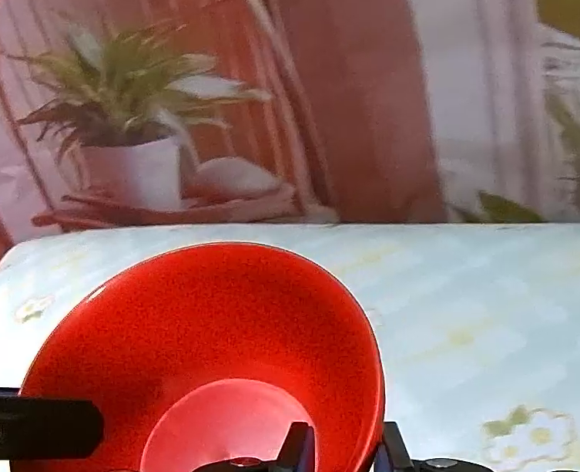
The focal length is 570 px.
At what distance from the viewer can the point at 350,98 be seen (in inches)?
19.09

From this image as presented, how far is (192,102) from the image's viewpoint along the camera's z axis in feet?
1.79

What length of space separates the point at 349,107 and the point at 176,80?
0.562ft

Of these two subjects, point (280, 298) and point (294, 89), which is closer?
point (280, 298)

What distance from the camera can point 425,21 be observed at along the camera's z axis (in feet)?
1.36

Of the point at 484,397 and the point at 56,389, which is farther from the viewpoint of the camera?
the point at 484,397

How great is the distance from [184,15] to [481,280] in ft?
1.13

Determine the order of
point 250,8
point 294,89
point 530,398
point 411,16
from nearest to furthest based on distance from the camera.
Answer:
point 530,398 → point 411,16 → point 250,8 → point 294,89

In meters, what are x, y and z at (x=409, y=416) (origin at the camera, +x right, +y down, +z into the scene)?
(0.063, 0.095, 0.290)

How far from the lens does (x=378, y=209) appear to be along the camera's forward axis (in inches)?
21.62

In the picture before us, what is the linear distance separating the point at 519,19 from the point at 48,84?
49.8 cm

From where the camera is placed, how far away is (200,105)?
544 mm

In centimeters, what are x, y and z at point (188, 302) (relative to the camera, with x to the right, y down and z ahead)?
(-3.4, 2.2, 18.8)

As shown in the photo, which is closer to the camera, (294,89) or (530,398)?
(530,398)

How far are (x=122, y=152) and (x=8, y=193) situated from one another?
0.892 feet

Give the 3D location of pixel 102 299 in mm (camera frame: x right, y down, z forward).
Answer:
(-61, 20, 181)

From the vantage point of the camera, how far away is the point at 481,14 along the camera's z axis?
392 millimetres

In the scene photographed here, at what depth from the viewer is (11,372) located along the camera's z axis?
42.7cm

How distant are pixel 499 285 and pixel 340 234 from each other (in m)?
0.15

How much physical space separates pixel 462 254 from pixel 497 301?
59 mm

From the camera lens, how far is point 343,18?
17.30 inches

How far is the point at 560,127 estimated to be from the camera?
414 mm

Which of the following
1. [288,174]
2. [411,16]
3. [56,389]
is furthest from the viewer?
[288,174]
